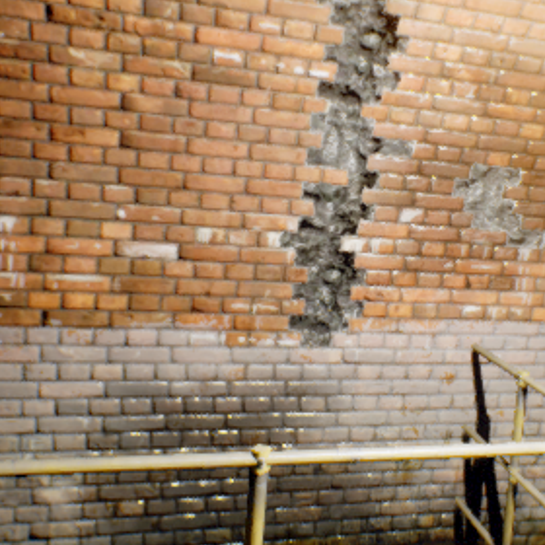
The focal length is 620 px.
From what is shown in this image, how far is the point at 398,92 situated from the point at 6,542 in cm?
304

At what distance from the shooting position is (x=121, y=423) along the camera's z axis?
351 centimetres

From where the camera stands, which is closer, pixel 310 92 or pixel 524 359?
pixel 310 92

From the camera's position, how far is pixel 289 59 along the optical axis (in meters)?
2.99

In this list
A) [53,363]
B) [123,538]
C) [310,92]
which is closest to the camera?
[310,92]

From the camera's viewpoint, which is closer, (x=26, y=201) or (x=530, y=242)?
(x=26, y=201)

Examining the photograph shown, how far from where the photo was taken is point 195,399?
11.6ft

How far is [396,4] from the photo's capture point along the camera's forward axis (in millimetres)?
2820

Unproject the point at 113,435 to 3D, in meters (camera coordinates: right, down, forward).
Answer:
(-0.79, 0.82, 3.52)

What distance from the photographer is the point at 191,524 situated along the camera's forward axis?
12.0 ft

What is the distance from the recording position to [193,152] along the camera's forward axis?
3.20 m

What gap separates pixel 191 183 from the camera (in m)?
3.26

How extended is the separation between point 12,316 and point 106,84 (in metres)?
1.24

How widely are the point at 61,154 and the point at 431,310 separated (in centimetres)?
215

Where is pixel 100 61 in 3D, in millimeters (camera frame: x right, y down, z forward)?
(-780, -991, 2949)

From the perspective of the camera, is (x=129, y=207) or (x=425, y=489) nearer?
(x=129, y=207)

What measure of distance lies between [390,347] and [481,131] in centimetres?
135

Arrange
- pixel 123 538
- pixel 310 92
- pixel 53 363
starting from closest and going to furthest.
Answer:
1. pixel 310 92
2. pixel 53 363
3. pixel 123 538

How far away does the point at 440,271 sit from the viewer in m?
3.56

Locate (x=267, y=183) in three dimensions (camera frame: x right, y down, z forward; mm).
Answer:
(-10, -480, 3298)

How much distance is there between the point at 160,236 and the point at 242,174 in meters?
0.53

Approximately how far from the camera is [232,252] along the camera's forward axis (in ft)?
11.1

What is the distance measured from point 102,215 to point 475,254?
2069mm
